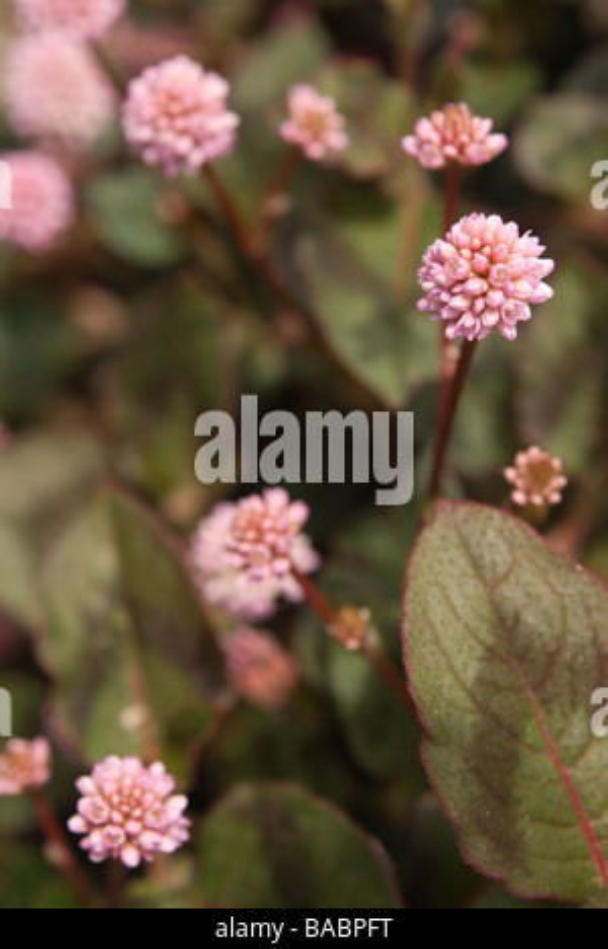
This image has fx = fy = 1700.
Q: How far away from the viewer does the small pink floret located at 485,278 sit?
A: around 10.2 centimeters
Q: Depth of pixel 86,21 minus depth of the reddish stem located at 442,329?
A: around 2.4 centimeters
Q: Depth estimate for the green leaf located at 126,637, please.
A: around 12.9 centimeters
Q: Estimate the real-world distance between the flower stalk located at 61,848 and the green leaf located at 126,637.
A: around 1.8 centimeters
